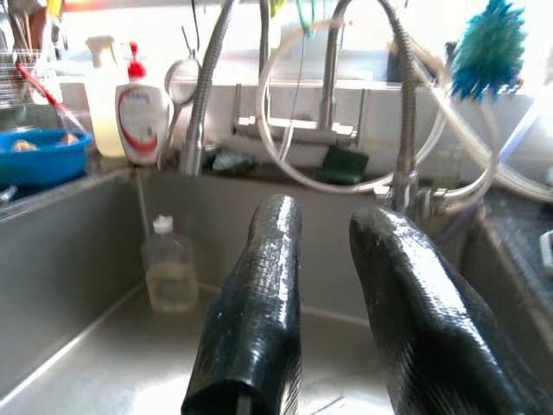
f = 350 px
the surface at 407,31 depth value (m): 0.327
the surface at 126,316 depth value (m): 0.558
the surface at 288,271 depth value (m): 0.065
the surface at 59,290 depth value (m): 0.467
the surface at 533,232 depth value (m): 0.341
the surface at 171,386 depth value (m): 0.447
